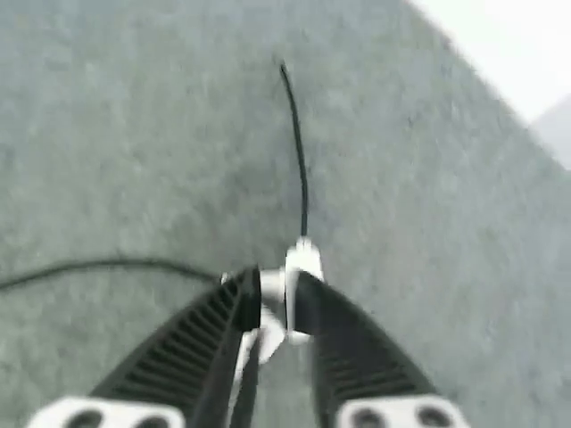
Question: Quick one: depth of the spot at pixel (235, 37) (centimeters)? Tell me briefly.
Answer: Looks like 29.7 centimeters.

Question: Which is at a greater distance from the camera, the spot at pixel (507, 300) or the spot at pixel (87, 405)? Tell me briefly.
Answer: Probably the spot at pixel (507, 300).

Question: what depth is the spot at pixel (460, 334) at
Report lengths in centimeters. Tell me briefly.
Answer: The depth is 29.2 centimeters.

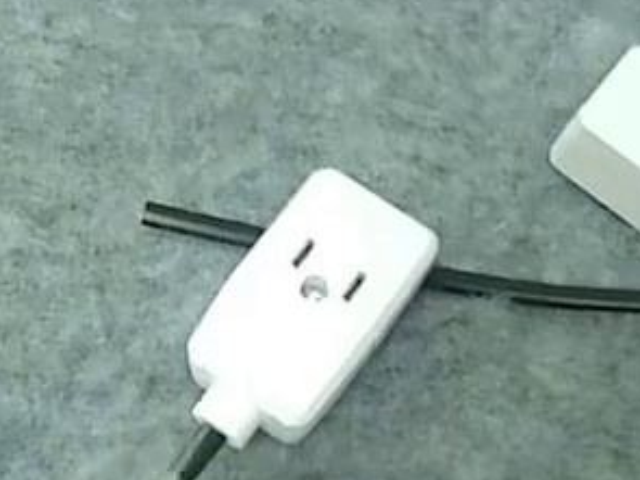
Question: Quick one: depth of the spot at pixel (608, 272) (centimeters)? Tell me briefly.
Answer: Looks like 17.4 centimeters.

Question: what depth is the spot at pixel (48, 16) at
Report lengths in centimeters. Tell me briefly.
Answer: The depth is 18.4 centimeters.

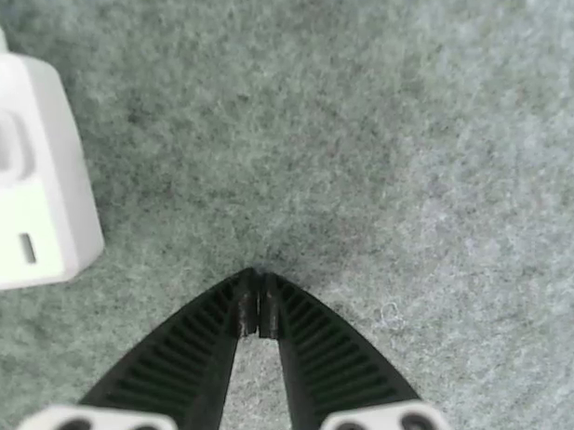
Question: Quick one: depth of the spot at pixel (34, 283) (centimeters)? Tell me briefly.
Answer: Looks like 11.2 centimeters.

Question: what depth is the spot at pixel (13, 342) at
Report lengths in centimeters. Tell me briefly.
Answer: The depth is 13.9 centimeters.

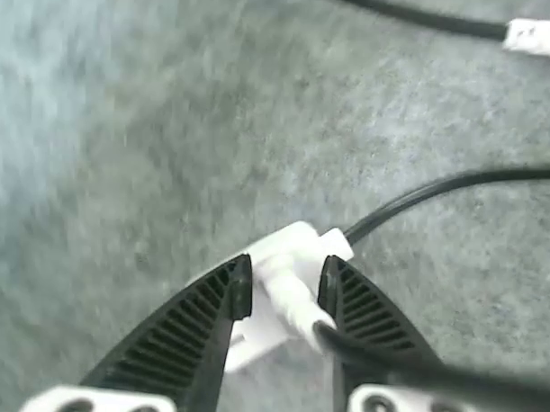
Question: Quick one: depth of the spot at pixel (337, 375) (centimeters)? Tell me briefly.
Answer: Looks like 8.6 centimeters.

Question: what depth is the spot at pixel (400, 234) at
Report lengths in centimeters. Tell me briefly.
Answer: The depth is 14.4 centimeters.

